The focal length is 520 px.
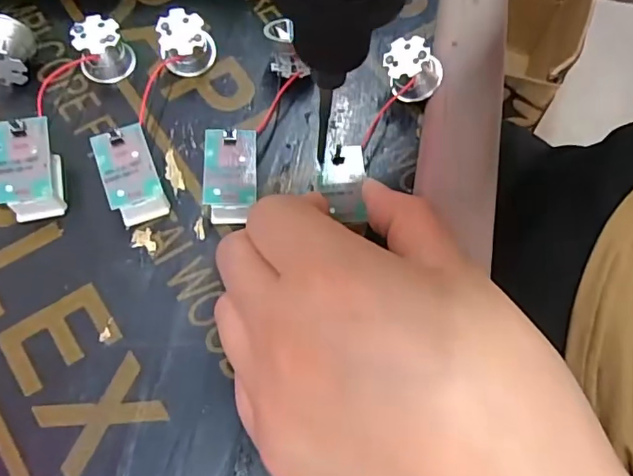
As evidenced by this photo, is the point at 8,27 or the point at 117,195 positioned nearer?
the point at 117,195

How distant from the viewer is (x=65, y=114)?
222mm

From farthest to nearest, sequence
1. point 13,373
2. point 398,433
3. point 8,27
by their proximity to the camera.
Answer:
1. point 8,27
2. point 13,373
3. point 398,433

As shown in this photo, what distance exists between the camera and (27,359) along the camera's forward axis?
183 mm

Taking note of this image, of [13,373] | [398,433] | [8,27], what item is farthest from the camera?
[8,27]

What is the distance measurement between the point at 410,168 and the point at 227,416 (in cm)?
12.2

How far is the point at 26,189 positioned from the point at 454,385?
0.163 meters

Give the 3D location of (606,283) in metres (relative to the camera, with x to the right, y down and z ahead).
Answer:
(0.147, 0.023, 0.258)

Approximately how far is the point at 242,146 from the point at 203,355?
8.0cm

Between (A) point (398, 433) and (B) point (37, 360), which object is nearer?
(A) point (398, 433)

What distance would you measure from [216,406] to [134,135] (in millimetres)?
106

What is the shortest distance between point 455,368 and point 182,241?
120mm

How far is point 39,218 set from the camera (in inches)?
7.98

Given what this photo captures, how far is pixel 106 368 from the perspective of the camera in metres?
0.182

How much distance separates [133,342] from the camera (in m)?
0.186

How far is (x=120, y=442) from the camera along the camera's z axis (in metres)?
0.173

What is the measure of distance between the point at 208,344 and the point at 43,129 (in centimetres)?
10.2

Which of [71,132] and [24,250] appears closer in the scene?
[24,250]

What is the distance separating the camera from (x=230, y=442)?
174 mm

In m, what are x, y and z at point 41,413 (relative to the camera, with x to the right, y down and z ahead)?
(-0.092, 0.059, 0.175)

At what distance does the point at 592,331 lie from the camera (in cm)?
25.1

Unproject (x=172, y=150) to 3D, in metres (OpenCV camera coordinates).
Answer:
(-0.060, -0.036, 0.218)

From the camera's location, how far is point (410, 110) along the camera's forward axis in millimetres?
230
